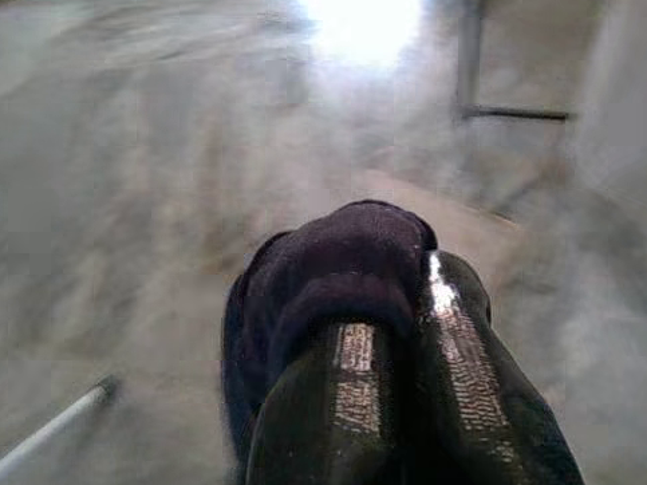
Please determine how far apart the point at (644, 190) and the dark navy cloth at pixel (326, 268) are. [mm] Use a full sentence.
Taking depth into account, the point at (644, 190) and the dark navy cloth at pixel (326, 268) are 883 millimetres apart.
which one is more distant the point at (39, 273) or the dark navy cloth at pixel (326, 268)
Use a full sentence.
Ranking the point at (39, 273) and the dark navy cloth at pixel (326, 268) by depth, the farther comes out as the point at (39, 273).
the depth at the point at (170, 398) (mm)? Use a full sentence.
The distance from the camera to the point at (170, 398) is 820 millimetres.
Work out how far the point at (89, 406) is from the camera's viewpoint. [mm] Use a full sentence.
The distance between the lens and the point at (89, 406) is 798 millimetres.
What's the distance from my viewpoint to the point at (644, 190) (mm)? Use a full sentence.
The depth at the point at (644, 190) is 806 millimetres.
